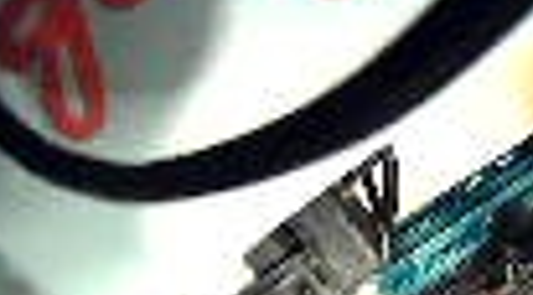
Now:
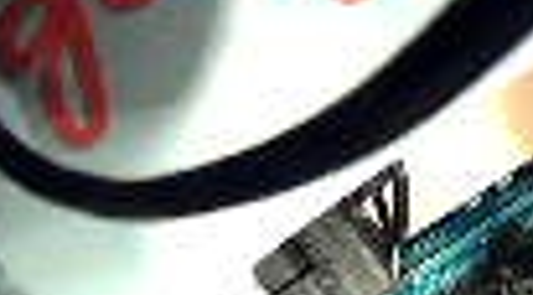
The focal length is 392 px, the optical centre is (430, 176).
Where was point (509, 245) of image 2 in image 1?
[513, 225]
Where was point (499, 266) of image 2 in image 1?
[503, 247]
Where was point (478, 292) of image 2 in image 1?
[482, 274]
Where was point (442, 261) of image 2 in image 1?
[442, 242]
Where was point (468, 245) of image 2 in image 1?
[470, 225]
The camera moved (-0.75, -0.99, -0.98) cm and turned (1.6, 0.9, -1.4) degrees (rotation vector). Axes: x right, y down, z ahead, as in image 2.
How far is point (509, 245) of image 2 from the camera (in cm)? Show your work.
Match in image 1: (513, 225)
Lens distortion: small
Corrected for the turn = (513, 225) rotated by (-1.6, -0.9, 1.4) degrees = (506, 238)
Shift in y = 238 - 245 = -7 px, too small to triangulate
Depth by eye ≈ 43.1 cm
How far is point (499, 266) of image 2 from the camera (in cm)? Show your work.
Match in image 1: (503, 247)
Lens distortion: small
Corrected for the turn = (503, 247) rotated by (-1.6, -0.9, 1.4) degrees = (495, 260)
Shift in y = 260 - 266 = -6 px, too small to triangulate
Depth by eye ≈ 43.2 cm
